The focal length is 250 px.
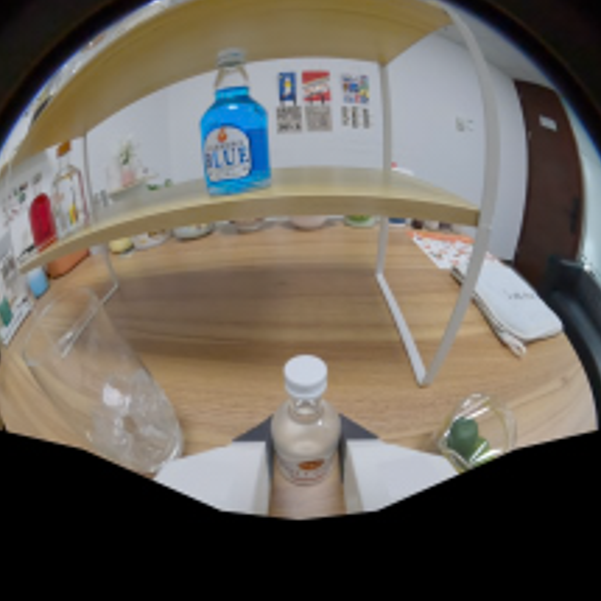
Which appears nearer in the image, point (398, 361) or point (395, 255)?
point (398, 361)

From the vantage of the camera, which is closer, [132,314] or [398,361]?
[398,361]

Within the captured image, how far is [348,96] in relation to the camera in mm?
1311

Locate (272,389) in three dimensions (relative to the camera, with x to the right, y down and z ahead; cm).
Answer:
(-2.4, 7.8, 20.3)

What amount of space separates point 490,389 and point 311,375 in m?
0.212

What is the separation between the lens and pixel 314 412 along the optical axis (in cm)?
9.5

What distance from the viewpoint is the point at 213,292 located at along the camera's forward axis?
0.338 m

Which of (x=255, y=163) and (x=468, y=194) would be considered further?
(x=468, y=194)

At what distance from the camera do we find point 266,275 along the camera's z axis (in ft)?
1.214

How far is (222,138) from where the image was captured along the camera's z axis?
101 millimetres

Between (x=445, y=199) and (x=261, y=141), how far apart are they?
4.27 inches

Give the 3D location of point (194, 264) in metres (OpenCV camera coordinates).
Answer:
(-0.199, -0.068, 0.424)

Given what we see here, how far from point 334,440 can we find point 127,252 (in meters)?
0.669

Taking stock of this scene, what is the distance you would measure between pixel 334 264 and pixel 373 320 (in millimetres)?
147

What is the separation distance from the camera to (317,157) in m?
1.633

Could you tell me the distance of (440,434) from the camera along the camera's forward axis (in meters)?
0.114

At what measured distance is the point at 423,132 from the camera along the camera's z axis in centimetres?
142.3

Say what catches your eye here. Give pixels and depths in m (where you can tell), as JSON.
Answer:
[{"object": "wooden counter", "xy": [266, 314], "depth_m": 0.291}, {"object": "white-framed wooden shelf", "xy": [286, 197], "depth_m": 0.108}, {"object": "orange label", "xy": [311, 468], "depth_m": 0.105}, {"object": "clear empty glass", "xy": [113, 392]}]
